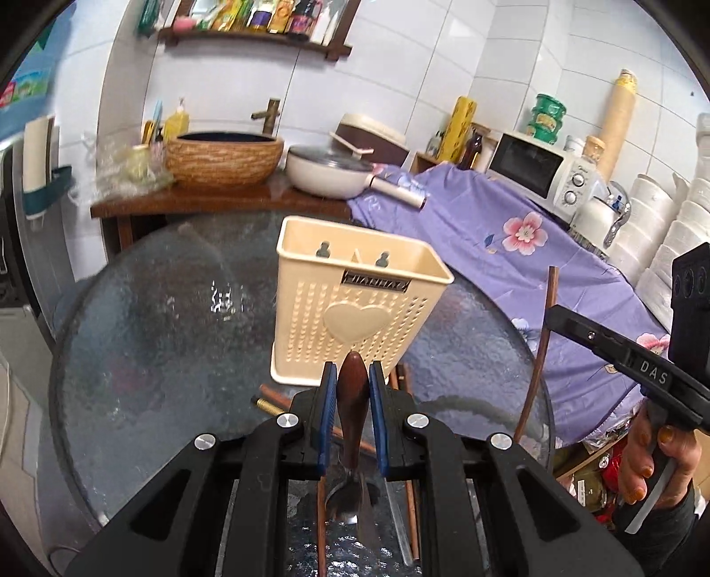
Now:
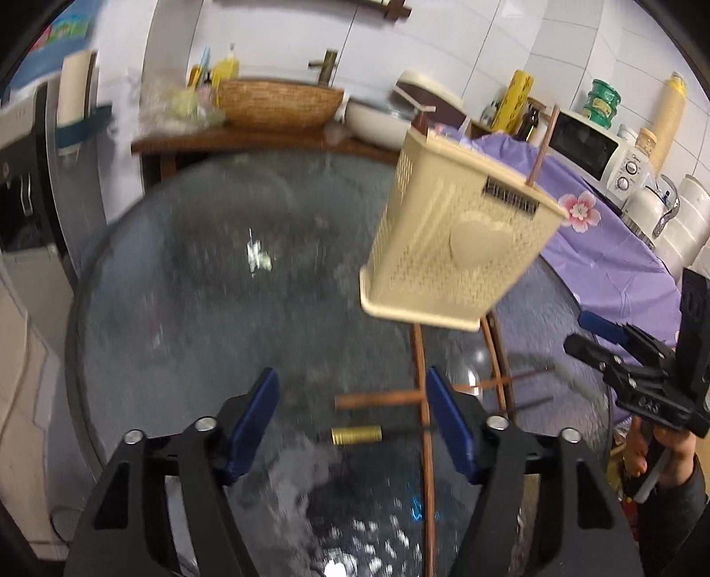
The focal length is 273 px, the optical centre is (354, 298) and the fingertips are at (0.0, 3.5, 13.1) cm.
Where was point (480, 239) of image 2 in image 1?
[354, 318]
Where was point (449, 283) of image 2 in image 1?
[340, 355]
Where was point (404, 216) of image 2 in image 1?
[280, 309]
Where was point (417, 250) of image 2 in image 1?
[300, 334]
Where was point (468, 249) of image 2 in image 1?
[346, 328]
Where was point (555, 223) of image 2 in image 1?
[435, 289]
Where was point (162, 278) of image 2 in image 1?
[127, 341]
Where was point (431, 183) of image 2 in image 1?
[293, 284]
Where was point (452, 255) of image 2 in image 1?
[332, 334]
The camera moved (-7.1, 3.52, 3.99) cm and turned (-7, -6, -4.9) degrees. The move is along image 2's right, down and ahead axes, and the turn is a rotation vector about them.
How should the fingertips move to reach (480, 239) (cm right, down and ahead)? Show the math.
Same point in image 1: (354, 318)
Lens distortion: too large to triangulate
Depth by eye ~ 18.7 cm
Right of the camera ~ 9.5 cm
Down from the camera ~ -4.5 cm
Offset = (right, down, depth) - fingertips = (9.5, -4.5, 18.7) - (0.0, 3.5, 13.1) = (9.5, -8.0, 5.6) cm
If I closed now, would that point be between the fingertips? no
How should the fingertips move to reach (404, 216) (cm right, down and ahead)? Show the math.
Same point in image 1: (280, 309)
Lens distortion: small
Corrected for the turn = (280, 309) rotated by (7, 6, 4.9) degrees = (310, 271)
Parallax in x = 310 - 404 = -94 px
Pixels from centre = 310 - 354 = -44 px
Depth = (focal length * move right - pixels from centre * move ahead) / parallax = (273 * (-7.1) - (-44) * 3.99) / (-94) = (-1938.3 - (-175.56)) / (-94) = -1762.74 / (-94) = 18.8 cm
Right of the camera ~ 3.6 cm
Down from the camera ~ -5.8 cm
Offset = (right, down, depth) - fingertips = (3.6, -5.8, 18.8) - (0.0, 3.5, 13.1) = (3.6, -9.3, 5.7) cm
If I closed now, would that point be between the fingertips? no
